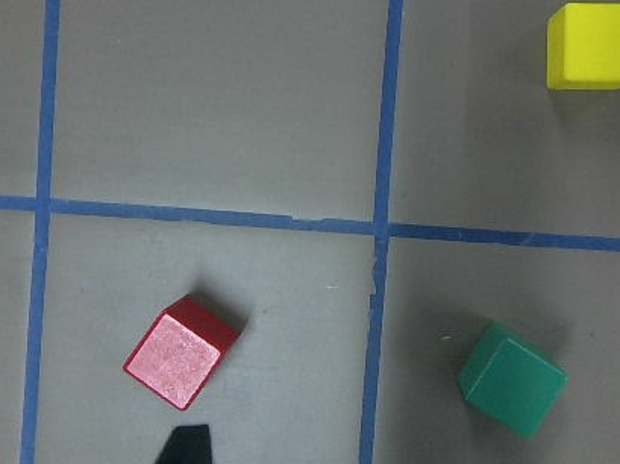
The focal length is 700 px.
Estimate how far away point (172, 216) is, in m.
0.495
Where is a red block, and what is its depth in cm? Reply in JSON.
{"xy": [185, 344], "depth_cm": 44.5}
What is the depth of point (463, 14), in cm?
49.0
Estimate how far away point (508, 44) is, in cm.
49.0
